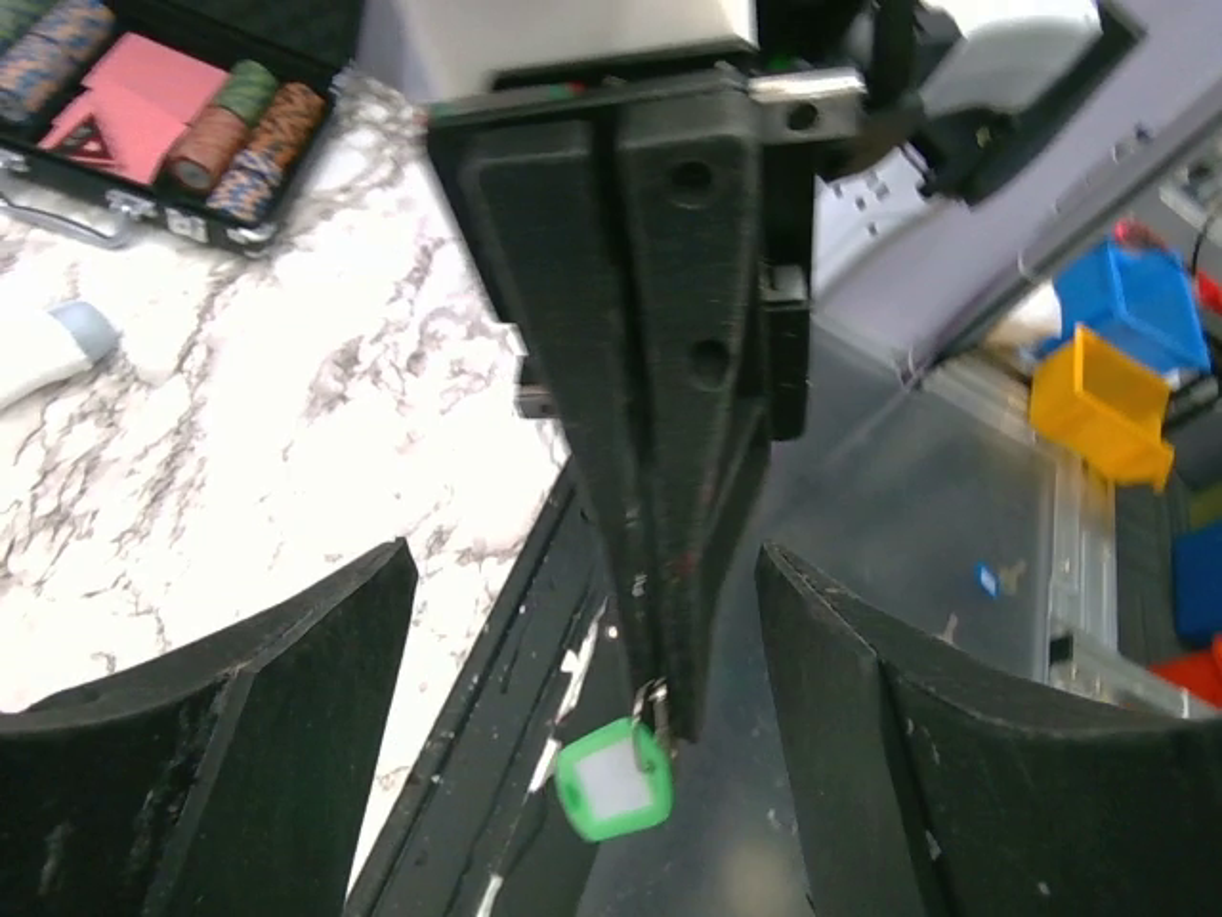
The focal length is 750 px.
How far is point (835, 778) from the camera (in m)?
0.10
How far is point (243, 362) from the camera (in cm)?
60.1
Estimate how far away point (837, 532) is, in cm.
73.0
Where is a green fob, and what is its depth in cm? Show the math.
Position in the image: (613, 774)
Edge pixels: (600, 728), (629, 833)
Size in pixels = √((629 - 600)² + (833 - 728)²) = 109 px
True size ≈ 2.3 cm
Depth = focal length × true size / size in pixels = 750 × 2.3 / 109 = 15.8 cm
